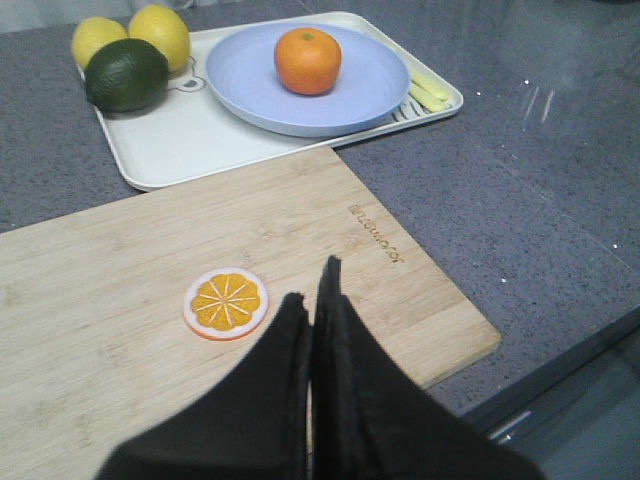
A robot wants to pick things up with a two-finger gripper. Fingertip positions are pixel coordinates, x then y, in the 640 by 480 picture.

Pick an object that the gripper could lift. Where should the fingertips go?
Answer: [[266, 62], [348, 67]]

